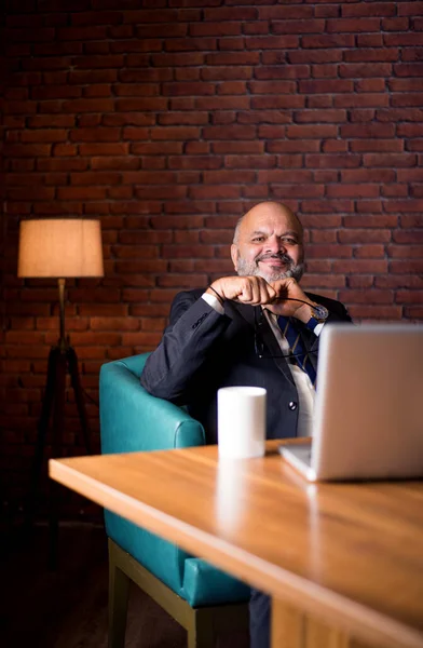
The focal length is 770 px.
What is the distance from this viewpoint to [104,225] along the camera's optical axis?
12.2 ft

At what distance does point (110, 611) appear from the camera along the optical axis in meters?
2.15

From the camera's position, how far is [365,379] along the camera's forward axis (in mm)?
1127

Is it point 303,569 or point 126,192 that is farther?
point 126,192

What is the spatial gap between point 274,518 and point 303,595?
0.73 ft

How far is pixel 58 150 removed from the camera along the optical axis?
373 cm

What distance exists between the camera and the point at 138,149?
3705 mm

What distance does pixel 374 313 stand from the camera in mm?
3682

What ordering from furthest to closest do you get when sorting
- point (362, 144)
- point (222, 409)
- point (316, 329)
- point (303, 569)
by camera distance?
point (362, 144) > point (316, 329) > point (222, 409) > point (303, 569)

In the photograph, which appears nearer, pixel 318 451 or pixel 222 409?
pixel 318 451

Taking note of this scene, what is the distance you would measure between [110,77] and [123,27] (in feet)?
0.80

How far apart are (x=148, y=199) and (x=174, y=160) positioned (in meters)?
0.22

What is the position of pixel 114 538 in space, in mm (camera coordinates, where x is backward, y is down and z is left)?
(-2137, 597, 269)

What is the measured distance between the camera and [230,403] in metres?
1.37

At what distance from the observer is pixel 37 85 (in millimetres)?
3732

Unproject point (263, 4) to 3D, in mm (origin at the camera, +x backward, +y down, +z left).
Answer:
(-3641, -1513, -248)

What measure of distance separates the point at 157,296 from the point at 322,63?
1360mm

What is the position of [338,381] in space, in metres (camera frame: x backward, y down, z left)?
(-1.12, 0.08, -0.19)

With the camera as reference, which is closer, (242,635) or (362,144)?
(242,635)

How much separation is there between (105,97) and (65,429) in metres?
1.63

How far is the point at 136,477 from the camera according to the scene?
1218mm

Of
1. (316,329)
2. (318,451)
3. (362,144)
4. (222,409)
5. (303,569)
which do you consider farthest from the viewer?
(362,144)

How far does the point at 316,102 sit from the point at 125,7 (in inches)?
40.3
